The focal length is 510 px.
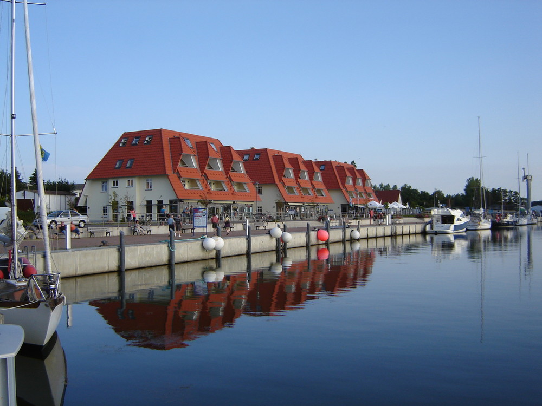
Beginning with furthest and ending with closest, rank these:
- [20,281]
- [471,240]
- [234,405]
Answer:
[471,240]
[20,281]
[234,405]

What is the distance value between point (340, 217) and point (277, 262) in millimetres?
33332

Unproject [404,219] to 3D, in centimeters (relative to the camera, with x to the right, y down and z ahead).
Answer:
(1976, 245, 7612)

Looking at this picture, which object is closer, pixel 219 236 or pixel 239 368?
pixel 239 368

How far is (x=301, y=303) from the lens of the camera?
16469mm

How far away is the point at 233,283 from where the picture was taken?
20688mm

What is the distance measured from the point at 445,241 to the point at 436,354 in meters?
38.4

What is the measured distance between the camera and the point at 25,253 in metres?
18.9

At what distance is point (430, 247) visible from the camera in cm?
4022

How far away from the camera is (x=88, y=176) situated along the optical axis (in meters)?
56.2

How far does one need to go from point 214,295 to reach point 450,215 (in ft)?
152

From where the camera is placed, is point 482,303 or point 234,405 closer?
point 234,405

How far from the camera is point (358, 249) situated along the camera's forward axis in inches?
1487

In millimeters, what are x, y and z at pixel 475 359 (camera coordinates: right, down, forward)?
(4159, 3190, 10422)

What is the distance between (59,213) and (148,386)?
37.8 metres

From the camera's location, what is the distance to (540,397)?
8438 millimetres

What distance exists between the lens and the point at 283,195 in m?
67.0

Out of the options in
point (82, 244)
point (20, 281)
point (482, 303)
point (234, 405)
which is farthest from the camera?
point (82, 244)

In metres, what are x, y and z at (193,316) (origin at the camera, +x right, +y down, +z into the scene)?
(-2.21, 3.24, 14.55)

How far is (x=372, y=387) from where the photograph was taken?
8.90 m

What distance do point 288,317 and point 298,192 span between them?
58.7 metres

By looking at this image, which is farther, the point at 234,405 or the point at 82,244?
the point at 82,244

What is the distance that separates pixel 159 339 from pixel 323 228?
36.5m
